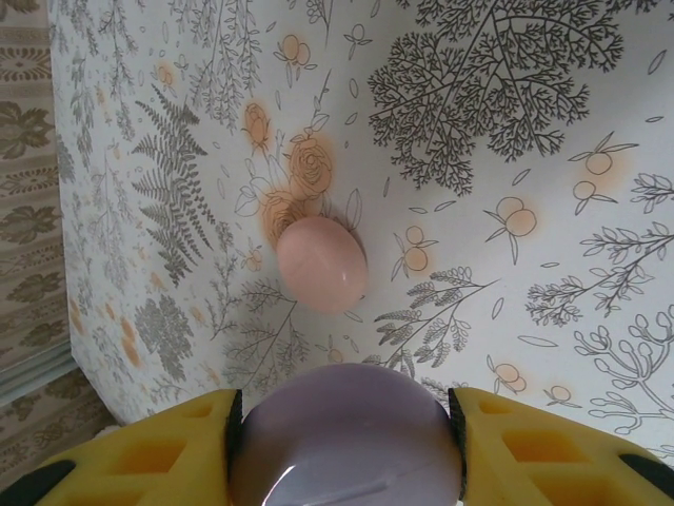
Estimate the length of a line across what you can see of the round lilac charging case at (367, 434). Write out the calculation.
Real size ≈ 4.1 cm
Opposite edges: (243, 434), (451, 434)
Size in the image = 451 − 243 = 208 px
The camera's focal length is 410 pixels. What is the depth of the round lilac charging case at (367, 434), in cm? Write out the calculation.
Depth = focal length × real size ÷ size in the image = 410 × 4.1 ÷ 208 = 8.1 cm
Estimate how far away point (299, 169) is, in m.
0.203
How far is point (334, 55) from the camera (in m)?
0.167
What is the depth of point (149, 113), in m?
0.270
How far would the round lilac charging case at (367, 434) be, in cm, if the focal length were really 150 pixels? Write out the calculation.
Depth = focal length × real size ÷ size in the image = 150 × 4.1 ÷ 208 = 3.0 cm
